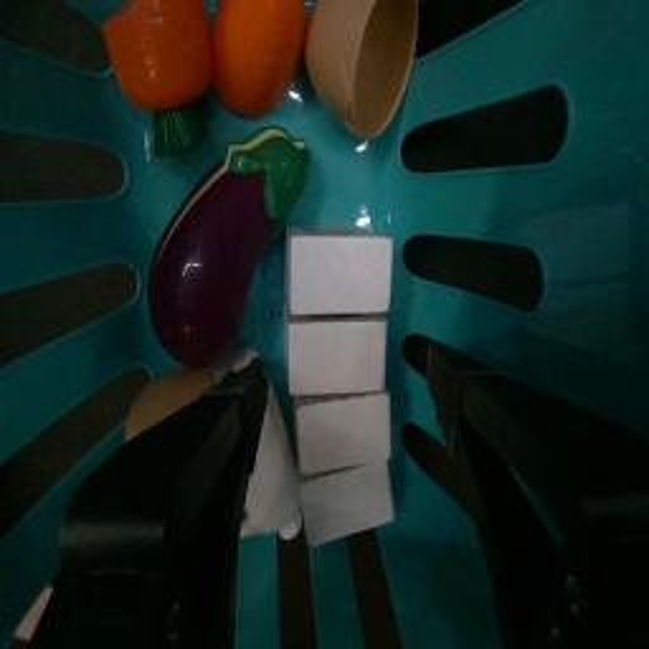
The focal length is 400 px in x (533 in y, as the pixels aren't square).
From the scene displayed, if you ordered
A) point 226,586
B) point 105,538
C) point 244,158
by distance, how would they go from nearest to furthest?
point 105,538 < point 226,586 < point 244,158

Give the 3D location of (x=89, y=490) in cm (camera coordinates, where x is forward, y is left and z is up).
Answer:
(7.3, 4.4, -2.3)

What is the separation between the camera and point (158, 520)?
0.229 feet

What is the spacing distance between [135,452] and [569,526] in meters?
0.087

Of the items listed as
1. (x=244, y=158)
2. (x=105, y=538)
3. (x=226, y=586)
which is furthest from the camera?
(x=244, y=158)

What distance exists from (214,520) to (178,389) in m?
0.048

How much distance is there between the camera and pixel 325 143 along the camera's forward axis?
0.560 ft

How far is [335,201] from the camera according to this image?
17.6 centimetres

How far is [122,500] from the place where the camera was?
0.072 m

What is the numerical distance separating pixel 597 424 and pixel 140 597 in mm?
94

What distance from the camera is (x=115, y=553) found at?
7.0cm

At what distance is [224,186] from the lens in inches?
5.51

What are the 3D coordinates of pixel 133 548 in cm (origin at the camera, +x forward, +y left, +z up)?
(7.0, 3.4, -3.0)

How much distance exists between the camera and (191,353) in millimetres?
141

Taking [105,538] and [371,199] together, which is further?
[371,199]

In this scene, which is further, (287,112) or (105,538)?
(287,112)

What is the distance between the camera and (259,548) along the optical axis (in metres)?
0.178

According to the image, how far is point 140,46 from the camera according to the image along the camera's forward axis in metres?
0.122

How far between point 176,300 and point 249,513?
0.070 metres

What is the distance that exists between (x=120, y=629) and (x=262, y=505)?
3.84 inches

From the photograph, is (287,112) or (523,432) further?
(287,112)

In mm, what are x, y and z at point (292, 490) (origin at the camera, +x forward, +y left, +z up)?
(165, 14, -52)

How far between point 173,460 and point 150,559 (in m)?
0.016
